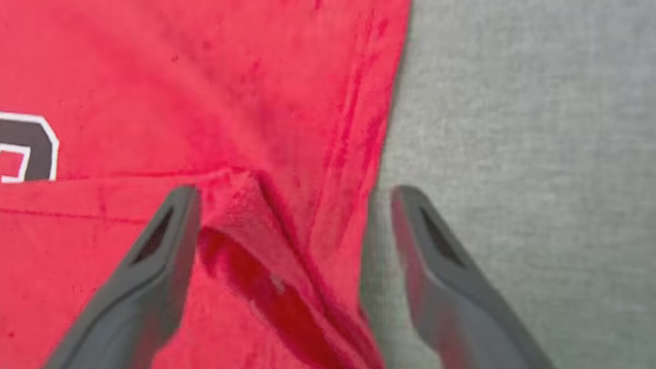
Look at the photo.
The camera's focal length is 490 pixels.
Give me the depth of the surface at (452, 115).
A: 86 millimetres
B: 160 millimetres
C: 552 millimetres
D: 298 millimetres
B

Along the viewing direction, how far away is the surface at (585, 134)?
A: 267 millimetres
B: 151 millimetres
B

the depth at the surface at (65, 236)?
A: 180 millimetres
B: 293 millimetres
C: 110 millimetres
A

Give an estimate of the distance between the surface at (300, 86) and the surface at (356, 177).
A: 84 millimetres
B: 40 millimetres
B

Say the depth of the surface at (300, 86).
A: 172 millimetres
B: 350 millimetres
A

